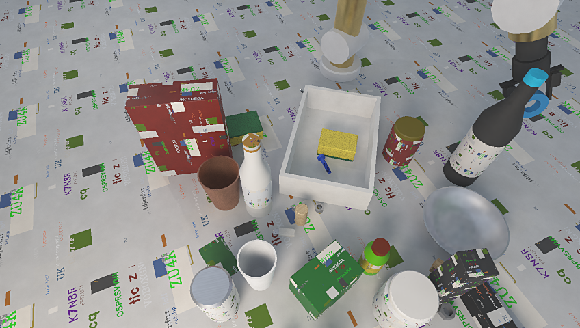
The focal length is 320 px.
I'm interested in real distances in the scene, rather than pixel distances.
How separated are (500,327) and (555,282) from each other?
0.623 ft

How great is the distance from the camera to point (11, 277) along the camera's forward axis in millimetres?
620

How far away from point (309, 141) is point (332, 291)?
399 millimetres

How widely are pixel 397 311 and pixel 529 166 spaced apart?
576 millimetres

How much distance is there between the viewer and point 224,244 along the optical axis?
0.666 meters

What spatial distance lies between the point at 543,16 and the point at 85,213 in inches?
37.68

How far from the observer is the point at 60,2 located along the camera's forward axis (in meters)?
1.215

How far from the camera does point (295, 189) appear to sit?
0.712 metres

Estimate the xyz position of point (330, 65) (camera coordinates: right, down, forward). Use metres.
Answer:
(0.121, -0.297, 0.965)

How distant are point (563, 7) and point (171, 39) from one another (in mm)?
1512

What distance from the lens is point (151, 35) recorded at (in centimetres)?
110.1

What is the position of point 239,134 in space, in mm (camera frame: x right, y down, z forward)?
(-127, -74, 798)

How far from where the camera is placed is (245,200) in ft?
2.182

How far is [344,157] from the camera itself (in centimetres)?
78.7

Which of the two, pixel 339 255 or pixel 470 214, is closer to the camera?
pixel 339 255

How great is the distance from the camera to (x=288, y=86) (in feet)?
3.148

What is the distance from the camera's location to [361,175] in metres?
0.771

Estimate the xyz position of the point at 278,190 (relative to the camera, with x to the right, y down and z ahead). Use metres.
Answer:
(-0.028, 0.063, 0.745)

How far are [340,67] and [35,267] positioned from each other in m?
0.886
